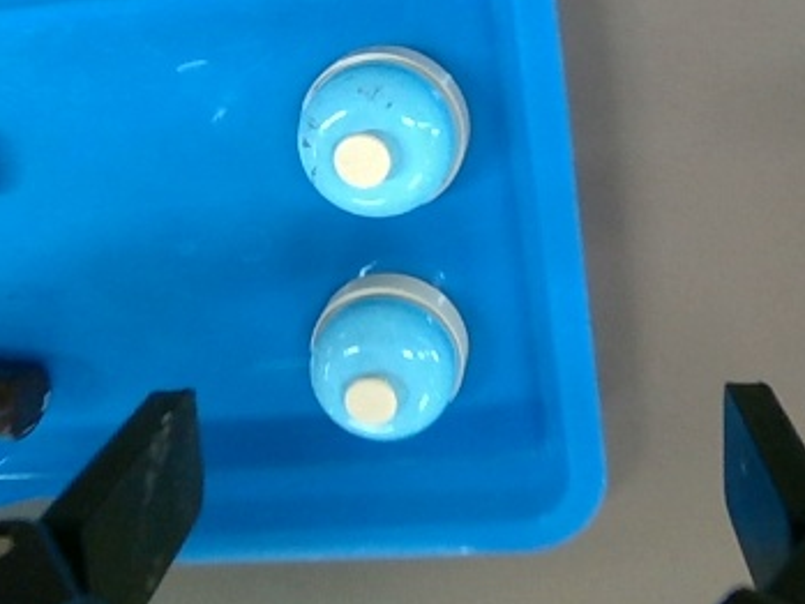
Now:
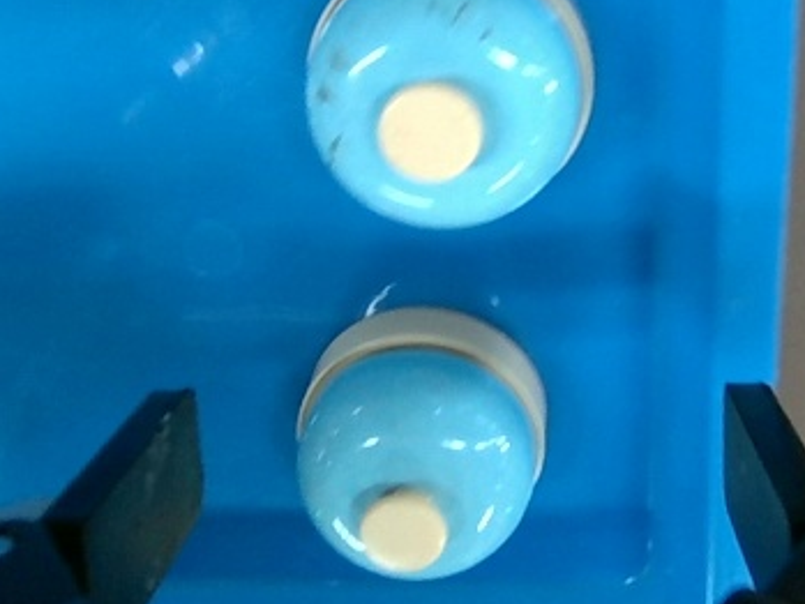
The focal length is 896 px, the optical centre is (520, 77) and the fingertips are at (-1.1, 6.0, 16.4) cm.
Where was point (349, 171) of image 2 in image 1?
[323, 186]
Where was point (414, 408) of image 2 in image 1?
[377, 329]
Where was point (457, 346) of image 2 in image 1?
[403, 294]
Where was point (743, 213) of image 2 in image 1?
[553, 198]
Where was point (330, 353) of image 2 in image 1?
[329, 304]
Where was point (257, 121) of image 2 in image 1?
[273, 160]
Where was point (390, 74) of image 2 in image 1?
[339, 130]
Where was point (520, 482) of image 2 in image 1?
[447, 378]
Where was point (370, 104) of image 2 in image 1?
[329, 148]
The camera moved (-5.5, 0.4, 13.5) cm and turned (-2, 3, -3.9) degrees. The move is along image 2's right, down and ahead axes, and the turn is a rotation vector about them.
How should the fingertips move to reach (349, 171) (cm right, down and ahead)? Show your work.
In image 1: (323, 186)
Lens distortion: small
Without the rotation = (323, 186) rotated by (2, -3, 3.9) degrees = (268, 140)
Disparity in x = 268 - 349 = -81 px
Pixels from centre = 268 - 520 = -252 px
Depth = (focal length × move right - pixels from centre × move ahead) / disparity = (896 × (-5.5) - (-252) × 13.5) / (-81) = (-4928 - (-3402)) / (-81) = -1526 / (-81) = 18.8 cm
Right of the camera = (x - centre x) × depth / focal length = (349 - 520) × 18.8 / 896 = -3.6 cm
Down from the camera = (y - centre y) × depth / focal length = (171 - 77) × 18.8 / 896 = 2.0 cm
From the fingertips = (right, down, depth) - fingertips = (-3.6, 2.0, 18.8) - (-1.1, 6.0, 16.4) = (-2.5, -4.0, 2.4) cm
Would the fingertips close on that exact spot? no
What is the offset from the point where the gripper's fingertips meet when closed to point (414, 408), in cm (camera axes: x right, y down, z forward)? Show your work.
In image 1: (377, 329)
Lens distortion: small
Without the rotation = (377, 329) rotated by (2, -3, 3.9) degrees = (314, 286)
Disparity in y = 286 - 408 = -122 px
Pixels from centre = 286 - 77 = 209 px
Depth = (focal length × move down - pixels from centre × move ahead) / disparity = (896 × 0.4 - 209 × 13.5) / (-122) = (358.4 - 2821.5) / (-122) = -2463.1 / (-122) = 20.2 cm
Right of the camera = (x - centre x) × depth / focal length = (414 - 520) × 20.2 / 896 = -2.4 cm
Down from the camera = (y - centre y) × depth / focal length = (408 - 77) × 20.2 / 896 = 7.5 cm
From the fingertips = (right, down, depth) - fingertips = (-2.4, 7.5, 20.2) - (-1.1, 6.0, 16.4) = (-1.3, 1.5, 3.8) cm
Would the fingertips close on that exact spot? no
